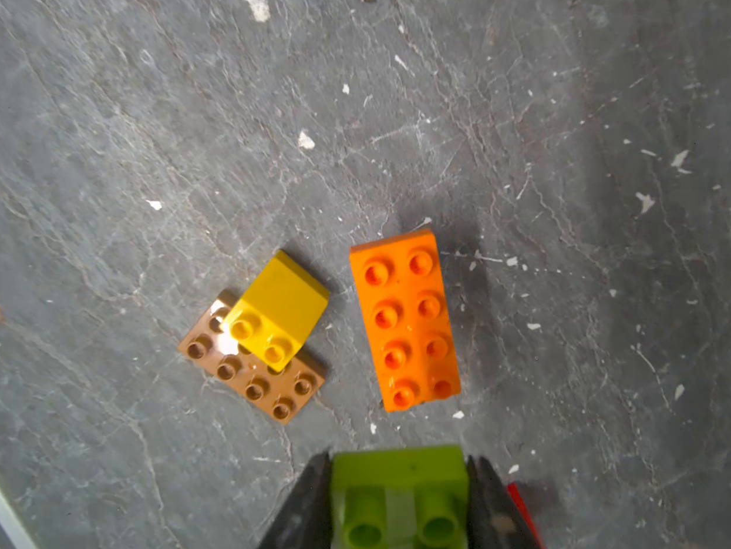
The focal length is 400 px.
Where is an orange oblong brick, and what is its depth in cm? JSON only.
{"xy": [405, 318], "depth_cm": 14.7}
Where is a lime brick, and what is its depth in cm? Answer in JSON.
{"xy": [399, 505], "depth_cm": 8.4}
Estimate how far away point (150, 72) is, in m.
0.161
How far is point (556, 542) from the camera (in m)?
0.246
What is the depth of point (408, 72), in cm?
17.1
